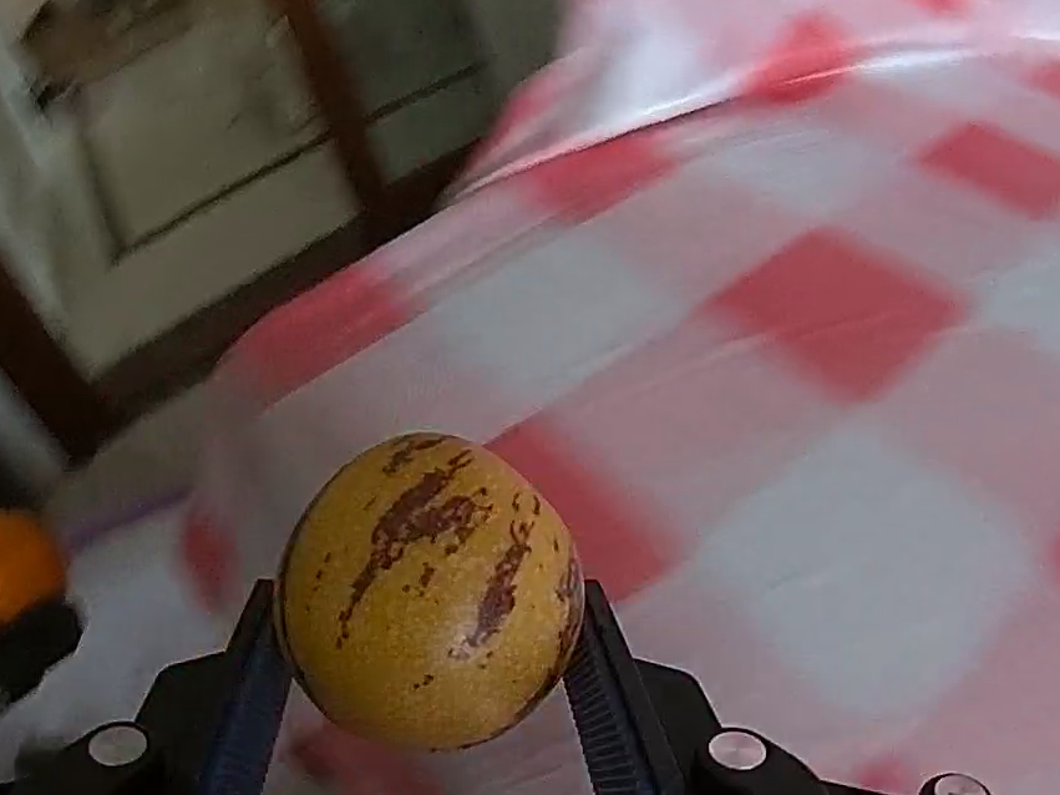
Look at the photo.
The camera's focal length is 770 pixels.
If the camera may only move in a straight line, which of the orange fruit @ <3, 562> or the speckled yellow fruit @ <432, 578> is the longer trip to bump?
The orange fruit
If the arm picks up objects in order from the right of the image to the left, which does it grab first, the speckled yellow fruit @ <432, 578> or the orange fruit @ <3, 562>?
The speckled yellow fruit
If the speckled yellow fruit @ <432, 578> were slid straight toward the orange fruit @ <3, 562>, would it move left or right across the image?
Left
